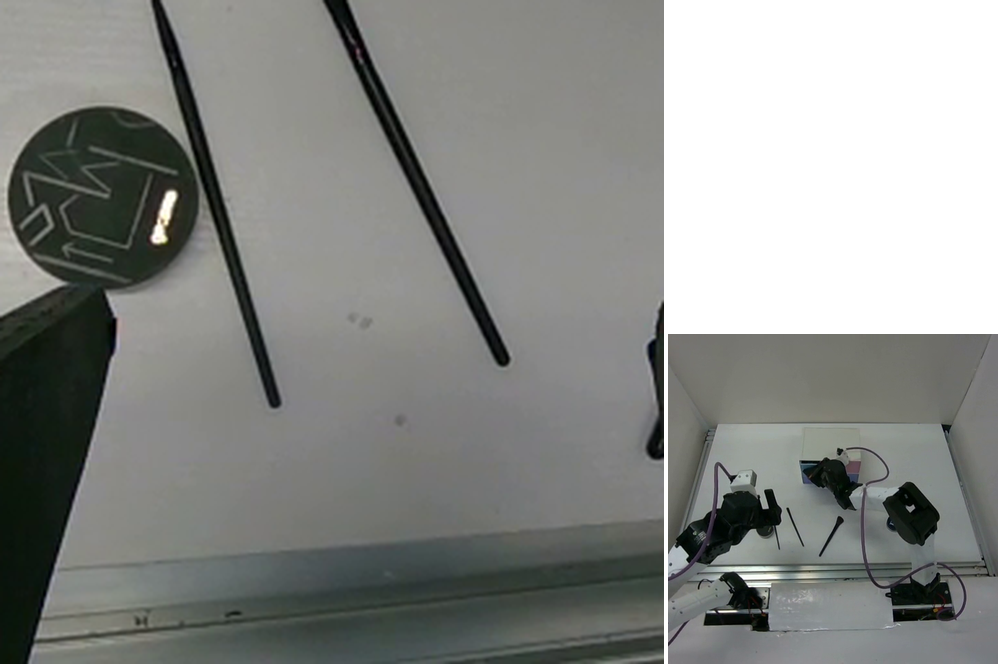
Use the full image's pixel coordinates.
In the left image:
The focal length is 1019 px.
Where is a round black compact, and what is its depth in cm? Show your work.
Pixel: (105, 195)
Edge pixels: (37, 133), (169, 265)
Size in the image = √((169 - 37)² + (265 - 133)²) = 187 px
Physical size ≈ 6.1 cm
Distance from the camera = focal length · physical size / size in the image = 1019 · 6.1 / 187 = 33.2 cm
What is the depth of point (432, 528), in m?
0.381
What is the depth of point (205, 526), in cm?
36.3
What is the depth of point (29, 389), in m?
0.122
